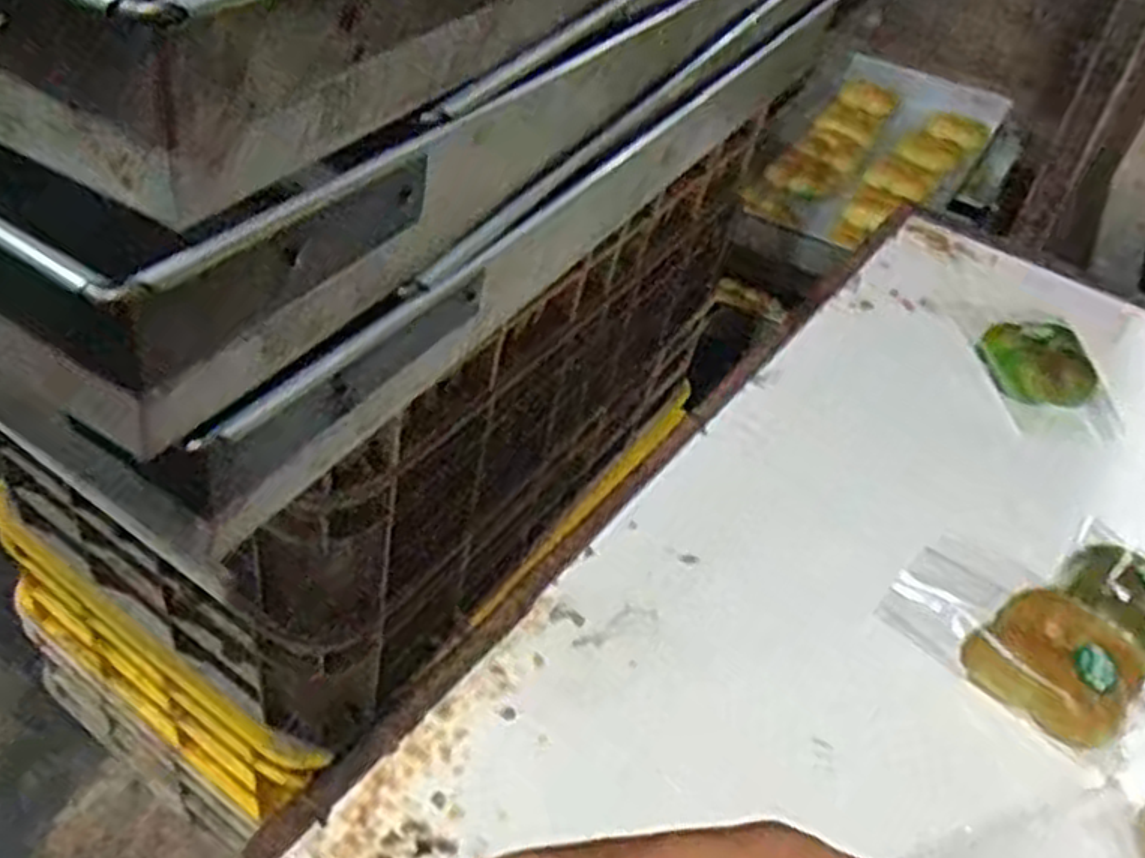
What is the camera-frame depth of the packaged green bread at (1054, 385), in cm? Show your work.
Opposite edges: (1029, 318), (1096, 438)
Actual size parallel to the image plane ~ 15.1 cm
Size in the image = sqrt((1096 - 1029)**2 + (438 - 318)**2) = 137 px
Focal length ~ 1000 px
Depth = focal length * actual size / size in the image = 1000 * 15.1 / 137 = 110.2 cm
